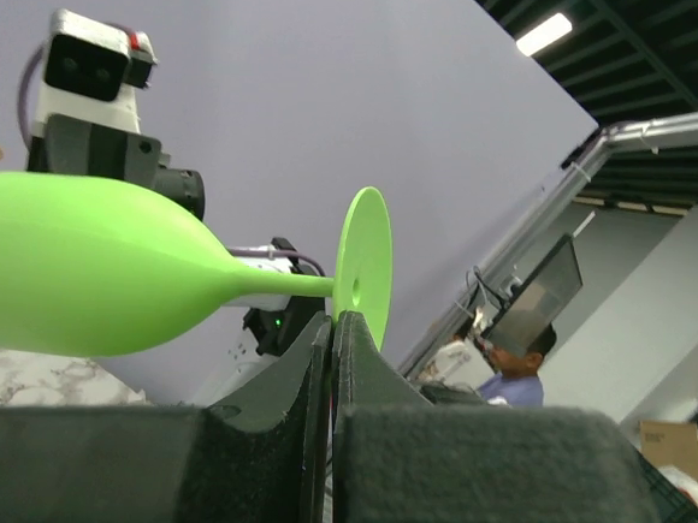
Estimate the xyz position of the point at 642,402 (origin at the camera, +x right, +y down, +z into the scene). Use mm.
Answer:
(1654, 795, 2599)

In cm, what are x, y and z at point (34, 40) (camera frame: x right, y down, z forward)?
(-53.9, -37.9, 81.1)

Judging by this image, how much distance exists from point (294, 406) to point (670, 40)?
2.938m

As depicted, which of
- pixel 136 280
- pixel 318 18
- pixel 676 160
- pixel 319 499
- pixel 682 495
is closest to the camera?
pixel 319 499

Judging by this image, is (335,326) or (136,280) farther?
(136,280)

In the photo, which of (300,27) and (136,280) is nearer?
(136,280)

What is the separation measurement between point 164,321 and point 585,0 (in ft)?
9.918

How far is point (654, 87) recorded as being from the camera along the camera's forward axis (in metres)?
2.666

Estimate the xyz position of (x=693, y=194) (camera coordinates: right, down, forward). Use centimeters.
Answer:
(243.6, -47.6, 324.4)

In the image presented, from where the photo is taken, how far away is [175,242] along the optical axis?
0.572 ft

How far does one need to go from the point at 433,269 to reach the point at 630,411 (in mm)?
2370

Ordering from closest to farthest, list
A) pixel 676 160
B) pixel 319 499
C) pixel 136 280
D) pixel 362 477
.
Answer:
pixel 362 477, pixel 319 499, pixel 136 280, pixel 676 160

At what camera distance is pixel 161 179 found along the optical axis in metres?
0.393

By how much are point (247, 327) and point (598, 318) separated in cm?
322.4

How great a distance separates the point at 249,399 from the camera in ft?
0.266

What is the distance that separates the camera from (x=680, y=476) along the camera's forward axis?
7.209ft

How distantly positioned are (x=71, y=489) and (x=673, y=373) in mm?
3199

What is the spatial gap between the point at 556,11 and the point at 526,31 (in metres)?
0.372

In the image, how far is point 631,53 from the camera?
8.357 feet

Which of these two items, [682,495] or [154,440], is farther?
[682,495]

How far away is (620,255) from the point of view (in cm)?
377.2

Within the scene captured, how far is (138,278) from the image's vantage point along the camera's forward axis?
0.165 m

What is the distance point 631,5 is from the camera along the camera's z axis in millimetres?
2296
